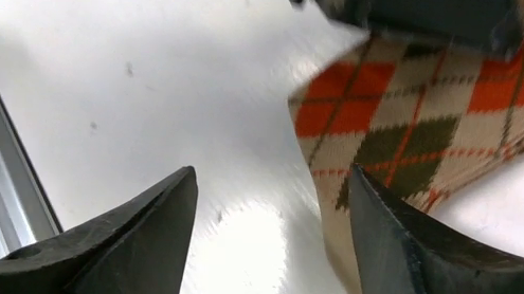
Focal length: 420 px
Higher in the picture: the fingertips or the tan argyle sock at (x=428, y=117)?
The tan argyle sock at (x=428, y=117)
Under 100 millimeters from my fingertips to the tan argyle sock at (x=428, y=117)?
Yes
